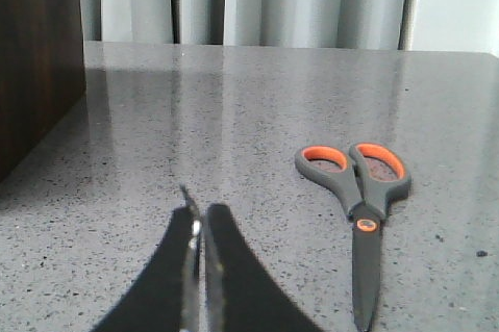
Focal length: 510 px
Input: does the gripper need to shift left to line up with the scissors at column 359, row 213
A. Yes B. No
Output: B.
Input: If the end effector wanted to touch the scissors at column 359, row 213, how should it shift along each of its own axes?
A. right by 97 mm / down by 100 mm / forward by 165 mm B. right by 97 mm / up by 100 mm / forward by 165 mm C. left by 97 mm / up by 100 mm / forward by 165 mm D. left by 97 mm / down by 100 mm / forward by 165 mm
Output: A.
